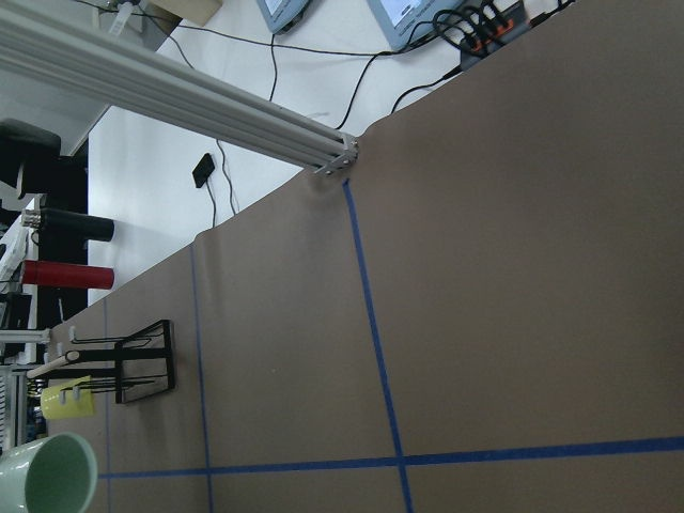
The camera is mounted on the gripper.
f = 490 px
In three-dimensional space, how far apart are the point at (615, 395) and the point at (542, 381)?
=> ~6.3 cm.
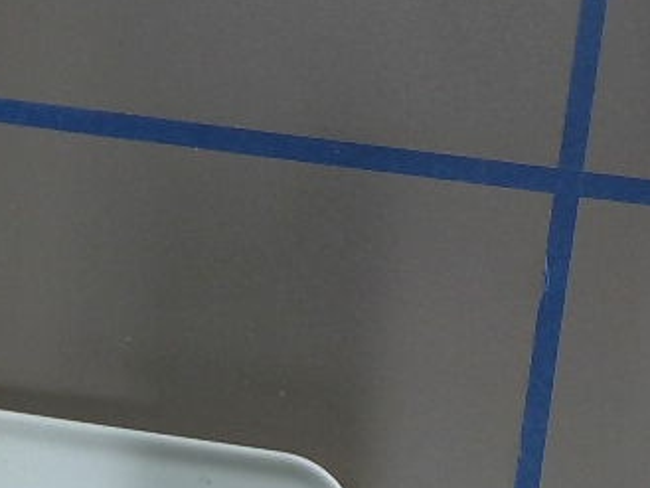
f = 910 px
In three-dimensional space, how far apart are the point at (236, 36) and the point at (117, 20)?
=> ~4.8 cm.
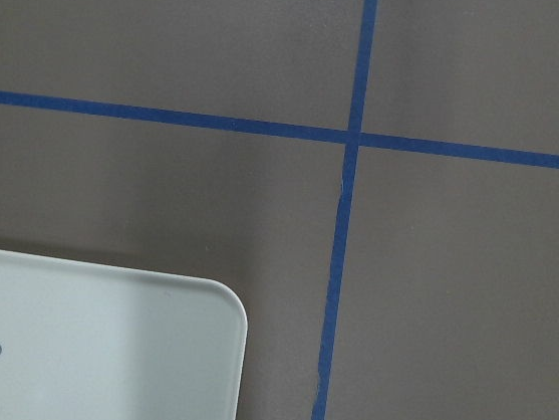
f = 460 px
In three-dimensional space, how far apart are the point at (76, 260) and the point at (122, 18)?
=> ~19.2 cm.
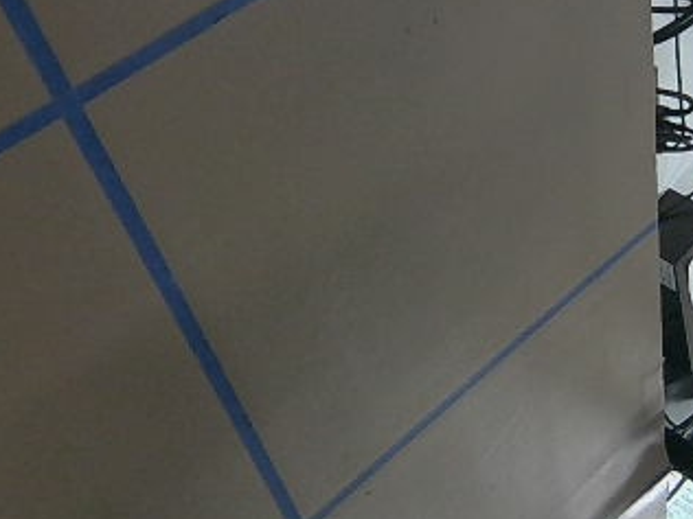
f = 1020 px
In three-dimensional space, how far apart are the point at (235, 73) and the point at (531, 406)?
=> ~47.1 cm.
